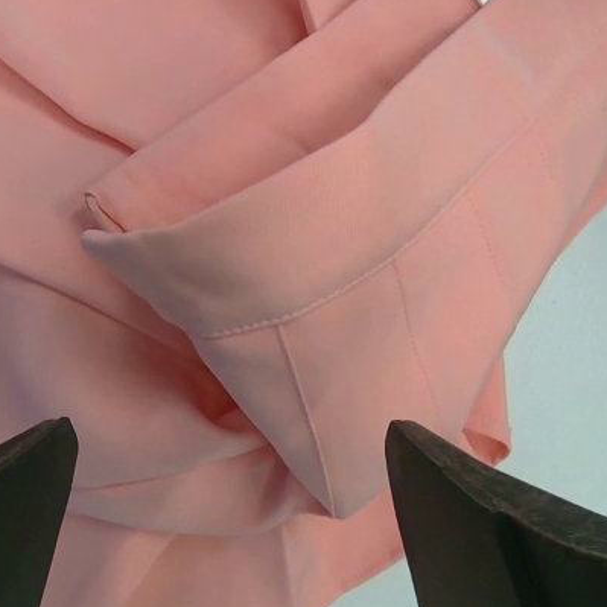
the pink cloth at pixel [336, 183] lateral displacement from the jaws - 29 mm to the right
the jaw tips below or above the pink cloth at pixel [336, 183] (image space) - below
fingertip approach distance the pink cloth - 60 mm
